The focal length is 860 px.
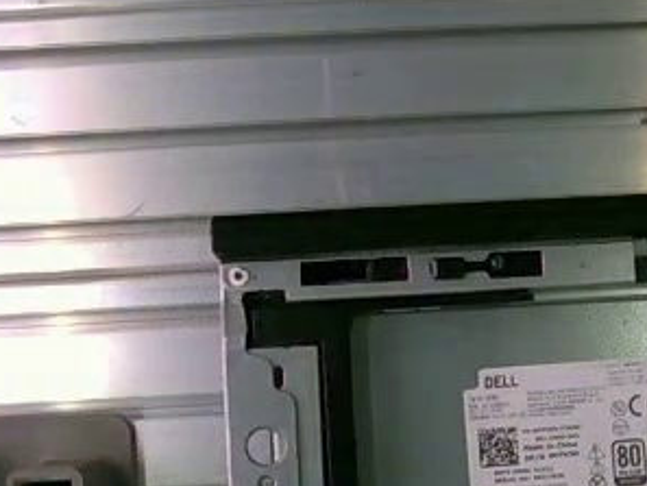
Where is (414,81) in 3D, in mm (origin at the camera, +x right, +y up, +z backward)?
(42, 72, -398)

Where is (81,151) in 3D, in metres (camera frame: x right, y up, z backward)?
(-0.107, 0.040, -0.395)

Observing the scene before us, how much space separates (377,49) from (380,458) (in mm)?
233

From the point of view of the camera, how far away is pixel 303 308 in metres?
0.213

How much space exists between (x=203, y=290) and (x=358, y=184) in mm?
84

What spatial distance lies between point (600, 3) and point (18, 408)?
319mm

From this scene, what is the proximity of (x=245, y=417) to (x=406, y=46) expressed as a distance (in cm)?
24.2

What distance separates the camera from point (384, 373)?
0.720ft

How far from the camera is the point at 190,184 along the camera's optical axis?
1.285 feet

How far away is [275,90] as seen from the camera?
1.307 feet

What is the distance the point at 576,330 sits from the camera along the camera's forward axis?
0.221 meters

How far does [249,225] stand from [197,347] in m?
0.178

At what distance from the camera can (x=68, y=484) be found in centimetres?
35.2

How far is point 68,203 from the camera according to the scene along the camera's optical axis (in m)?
0.391

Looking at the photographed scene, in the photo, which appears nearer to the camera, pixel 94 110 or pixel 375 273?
pixel 375 273

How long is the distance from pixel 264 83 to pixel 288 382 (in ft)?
0.718

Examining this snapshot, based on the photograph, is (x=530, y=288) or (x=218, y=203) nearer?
(x=530, y=288)

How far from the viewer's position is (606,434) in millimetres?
217

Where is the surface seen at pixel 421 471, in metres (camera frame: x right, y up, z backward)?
(0.025, -0.059, -0.216)

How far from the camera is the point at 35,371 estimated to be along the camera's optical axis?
0.379 metres

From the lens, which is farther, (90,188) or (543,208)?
(90,188)
